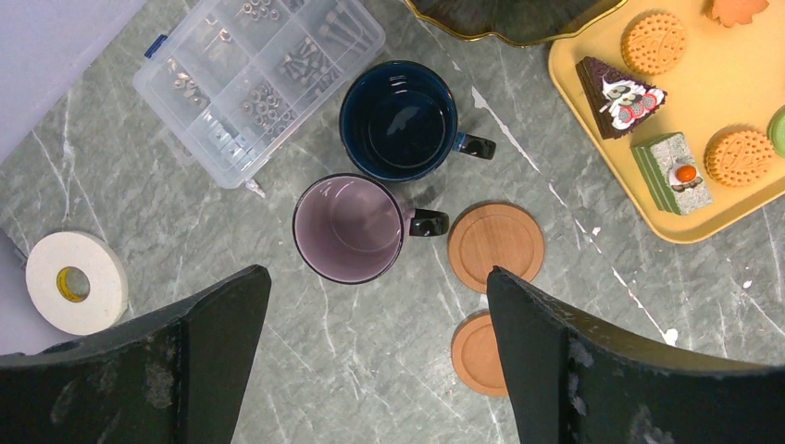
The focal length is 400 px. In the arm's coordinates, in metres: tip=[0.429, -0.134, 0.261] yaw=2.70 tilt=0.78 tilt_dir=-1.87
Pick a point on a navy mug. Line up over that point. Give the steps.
Navy mug: pixel (402, 136)
Spot straight below the gripper: (413, 222)
Error right in the image ≈ -0.018 m
Error up in the image ≈ 0.074 m
Image right, in the arm's axes = (cos(yaw), sin(yaw)) = (cos(2.70), sin(2.70)) = (-0.904, 0.427)
Image up, in the arm's axes = (-sin(yaw), cos(yaw)) = (-0.427, -0.904)
Move = error right * image right + error up * image up = -0.018 * (-0.904, 0.427) + 0.074 * (-0.427, -0.904) = (-0.015, -0.075) m
Target = tip + move = (0.429, -0.134) + (-0.015, -0.075) = (0.414, -0.209) m
Length of the move = sqrt((-0.015)^2 + (-0.075)^2) = 0.076 m
Lined up already (within 0.02 m)? 0.076 >= 0.02, so no
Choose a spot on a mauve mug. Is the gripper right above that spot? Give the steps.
Mauve mug: pixel (353, 224)
Spot straight below the gripper: (413, 222)
Error right in the image ≈ -0.066 m
Error up in the image ≈ -0.011 m
Image right, in the arm's axes = (cos(yaw), sin(yaw)) = (cos(2.70), sin(2.70)) = (-0.904, 0.427)
Image up, in the arm's axes = (-sin(yaw), cos(yaw)) = (-0.427, -0.904)
Move = error right * image right + error up * image up = -0.066 * (-0.904, 0.427) + (-0.011) * (-0.427, -0.904) = (0.064, -0.018) m
Target = tip + move = (0.429, -0.134) + (0.064, -0.018) = (0.493, -0.152) m
Length of the move = sqrt(0.064^2 + (-0.018)^2) = 0.066 m
Lined up (within 0.02 m)? 0.066 >= 0.02, so no
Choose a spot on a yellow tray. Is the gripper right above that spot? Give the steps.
Yellow tray: pixel (723, 85)
Spot straight below the gripper: (413, 222)
Error right in the image ≈ 0.256 m
Error up in the image ≈ 0.118 m
Image right, in the arm's axes = (cos(yaw), sin(yaw)) = (cos(2.70), sin(2.70)) = (-0.904, 0.427)
Image up, in the arm's axes = (-sin(yaw), cos(yaw)) = (-0.427, -0.904)
Move = error right * image right + error up * image up = 0.256 * (-0.904, 0.427) + 0.118 * (-0.427, -0.904) = (-0.282, 0.003) m
Target = tip + move = (0.429, -0.134) + (-0.282, 0.003) = (0.147, -0.131) m
Length of the move = sqrt((-0.282)^2 + 0.003^2) = 0.282 m
Lined up (within 0.02 m)? 0.282 >= 0.02, so no
